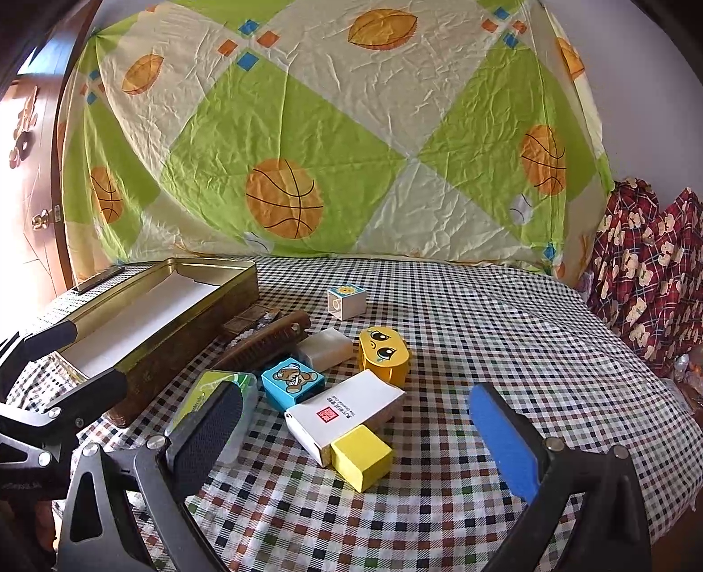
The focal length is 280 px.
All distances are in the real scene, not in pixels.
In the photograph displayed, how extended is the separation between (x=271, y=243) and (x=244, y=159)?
182mm

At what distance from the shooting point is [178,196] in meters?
0.50

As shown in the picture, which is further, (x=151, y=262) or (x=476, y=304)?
(x=151, y=262)

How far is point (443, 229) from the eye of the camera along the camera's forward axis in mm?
512

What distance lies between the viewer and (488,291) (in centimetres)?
42.6

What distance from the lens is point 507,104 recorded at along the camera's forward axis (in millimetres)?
406

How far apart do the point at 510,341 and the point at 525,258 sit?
1.059 feet

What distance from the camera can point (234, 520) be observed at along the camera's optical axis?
0.10 m

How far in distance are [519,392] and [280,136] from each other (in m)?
0.54

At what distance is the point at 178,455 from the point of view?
55mm

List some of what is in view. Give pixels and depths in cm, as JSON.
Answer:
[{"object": "white bar", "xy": [328, 348], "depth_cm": 24.5}, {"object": "yellow cube", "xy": [361, 457], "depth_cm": 13.1}, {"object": "checked tablecloth", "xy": [486, 336], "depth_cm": 30.0}]

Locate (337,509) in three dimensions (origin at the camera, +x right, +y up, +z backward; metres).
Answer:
(-0.009, -0.129, -0.120)

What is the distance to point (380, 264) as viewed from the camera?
539 millimetres

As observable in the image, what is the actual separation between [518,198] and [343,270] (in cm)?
39.5

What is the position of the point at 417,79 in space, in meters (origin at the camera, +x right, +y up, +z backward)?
(0.124, 0.398, -0.406)

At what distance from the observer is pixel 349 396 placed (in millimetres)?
181

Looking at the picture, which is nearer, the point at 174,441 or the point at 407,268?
the point at 174,441

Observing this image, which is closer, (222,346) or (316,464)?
(316,464)
